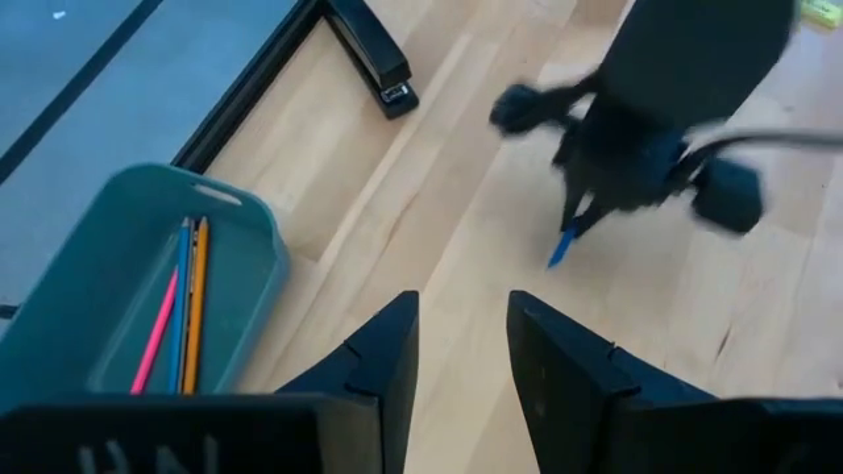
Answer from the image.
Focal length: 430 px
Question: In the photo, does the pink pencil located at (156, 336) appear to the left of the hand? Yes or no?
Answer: yes

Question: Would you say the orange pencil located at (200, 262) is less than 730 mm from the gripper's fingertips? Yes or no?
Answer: yes

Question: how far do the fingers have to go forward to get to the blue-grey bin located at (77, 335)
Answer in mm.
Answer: 187

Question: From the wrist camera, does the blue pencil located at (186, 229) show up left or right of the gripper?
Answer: left

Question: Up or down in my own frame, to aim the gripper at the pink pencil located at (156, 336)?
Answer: down

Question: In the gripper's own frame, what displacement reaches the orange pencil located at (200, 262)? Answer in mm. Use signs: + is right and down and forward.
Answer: (-207, 88, 244)

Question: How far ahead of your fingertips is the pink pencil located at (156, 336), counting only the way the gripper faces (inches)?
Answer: 8.1

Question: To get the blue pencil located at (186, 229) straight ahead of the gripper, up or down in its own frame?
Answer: down

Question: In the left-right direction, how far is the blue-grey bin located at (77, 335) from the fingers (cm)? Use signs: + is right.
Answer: -28.3

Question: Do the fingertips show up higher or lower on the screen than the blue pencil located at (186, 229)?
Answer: lower

